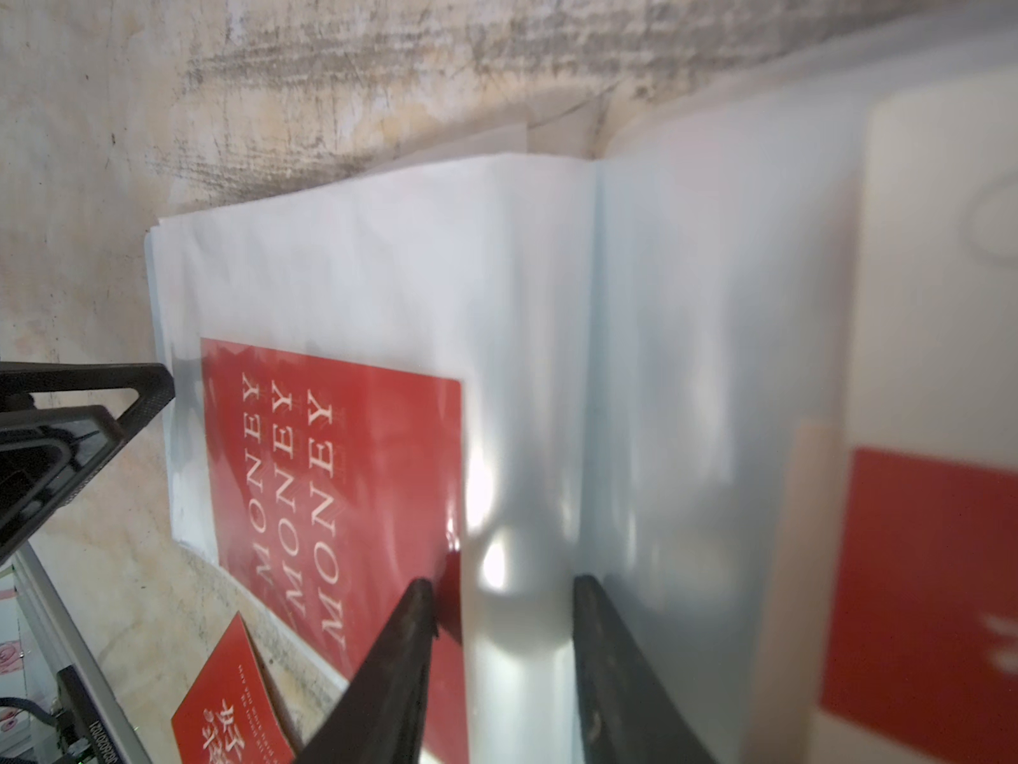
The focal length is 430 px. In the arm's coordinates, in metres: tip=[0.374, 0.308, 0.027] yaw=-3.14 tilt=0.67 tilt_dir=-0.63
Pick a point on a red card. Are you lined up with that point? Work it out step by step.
Red card: at (330, 438)
Where the gripper would land if lowered straight down: (502, 609)
Gap right in the picture ~ -0.054 m
Gap up in the picture ~ 0.030 m
Picture right, in the arm's axes = (cos(yaw), sin(yaw)) = (cos(-3.14), sin(-3.14)) = (-1.000, -0.002)
Picture up, in the arm's axes = (-sin(yaw), cos(yaw)) = (0.002, -1.000)
Move = gap right * picture right + gap up * picture up = -0.054 * (-1.000, -0.002) + 0.030 * (0.002, -1.000) = (0.054, -0.030) m
Goal = tip + move = (0.374, 0.308) + (0.054, -0.030) = (0.428, 0.278) m
Length of the move = sqrt(0.054**2 + (-0.030)**2) = 0.062 m
Lined up (within 0.02 m)? 0.062 >= 0.02, so no
